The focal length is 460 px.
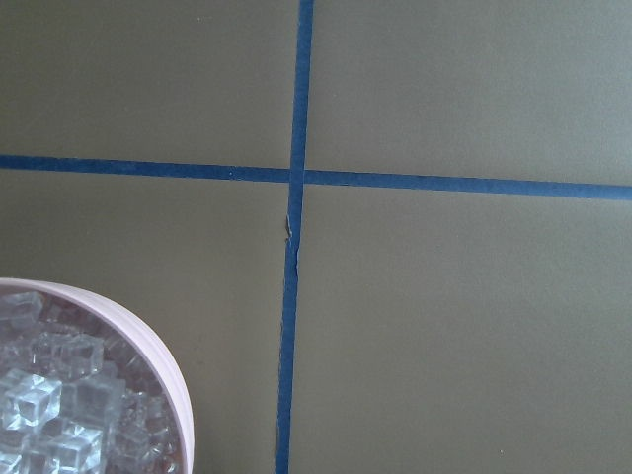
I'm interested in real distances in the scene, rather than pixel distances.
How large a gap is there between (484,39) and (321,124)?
13.0 centimetres

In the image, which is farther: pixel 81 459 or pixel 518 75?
pixel 518 75

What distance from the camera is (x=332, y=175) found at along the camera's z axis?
32.8cm

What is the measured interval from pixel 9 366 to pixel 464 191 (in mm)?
321

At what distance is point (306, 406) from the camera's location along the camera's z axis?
336 millimetres

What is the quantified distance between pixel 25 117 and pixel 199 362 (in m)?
0.218

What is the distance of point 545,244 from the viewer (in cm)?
33.0

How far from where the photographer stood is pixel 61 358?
28.0 cm

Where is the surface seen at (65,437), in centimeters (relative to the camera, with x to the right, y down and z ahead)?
(-15.3, 12.3, 27.7)

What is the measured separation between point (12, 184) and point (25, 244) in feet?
0.146

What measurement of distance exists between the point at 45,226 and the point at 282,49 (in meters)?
0.213

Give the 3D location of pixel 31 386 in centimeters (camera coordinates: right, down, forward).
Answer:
(-17.5, 9.2, 27.8)

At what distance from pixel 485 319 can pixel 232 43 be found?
0.882 feet

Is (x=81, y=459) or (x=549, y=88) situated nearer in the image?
(x=81, y=459)

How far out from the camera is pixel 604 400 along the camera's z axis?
1.101ft

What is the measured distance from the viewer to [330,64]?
32.4 cm

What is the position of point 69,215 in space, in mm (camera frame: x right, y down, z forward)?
(-179, -14, 330)

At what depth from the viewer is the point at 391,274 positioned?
33.2 centimetres

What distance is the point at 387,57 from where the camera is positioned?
0.324 m

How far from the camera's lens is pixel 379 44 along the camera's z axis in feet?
1.060
